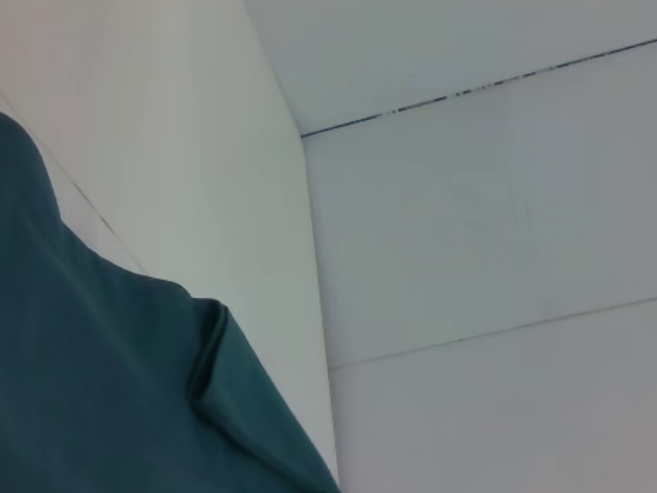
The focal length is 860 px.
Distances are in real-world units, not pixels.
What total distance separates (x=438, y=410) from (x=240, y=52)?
1.517 feet

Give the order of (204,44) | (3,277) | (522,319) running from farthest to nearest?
(522,319)
(204,44)
(3,277)

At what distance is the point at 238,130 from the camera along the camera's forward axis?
0.873 metres

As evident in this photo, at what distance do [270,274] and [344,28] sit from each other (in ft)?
1.306

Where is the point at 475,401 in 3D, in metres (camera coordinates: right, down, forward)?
(0.164, 0.174, 0.964)

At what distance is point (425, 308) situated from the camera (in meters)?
1.043

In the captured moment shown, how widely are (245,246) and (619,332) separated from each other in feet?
1.433

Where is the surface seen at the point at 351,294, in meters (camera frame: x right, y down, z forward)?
(0.029, 0.061, 1.087)

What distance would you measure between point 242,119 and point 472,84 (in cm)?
42.0

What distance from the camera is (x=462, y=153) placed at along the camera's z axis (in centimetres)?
114.5

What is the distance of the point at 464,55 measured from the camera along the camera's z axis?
1160 millimetres

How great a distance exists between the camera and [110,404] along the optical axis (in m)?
0.421

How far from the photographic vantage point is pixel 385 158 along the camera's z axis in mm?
1182

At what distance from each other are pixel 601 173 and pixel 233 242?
1.725 feet

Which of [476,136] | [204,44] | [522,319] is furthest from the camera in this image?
[476,136]

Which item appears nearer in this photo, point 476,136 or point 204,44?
point 204,44

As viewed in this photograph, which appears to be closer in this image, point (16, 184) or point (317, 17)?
point (16, 184)

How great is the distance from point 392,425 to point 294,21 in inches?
20.20

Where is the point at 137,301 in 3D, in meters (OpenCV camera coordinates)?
(-0.110, 0.032, 0.493)

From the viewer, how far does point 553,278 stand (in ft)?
3.316

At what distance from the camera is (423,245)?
1091 millimetres

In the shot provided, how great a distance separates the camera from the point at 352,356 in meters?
1.041

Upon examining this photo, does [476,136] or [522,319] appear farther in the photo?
[476,136]
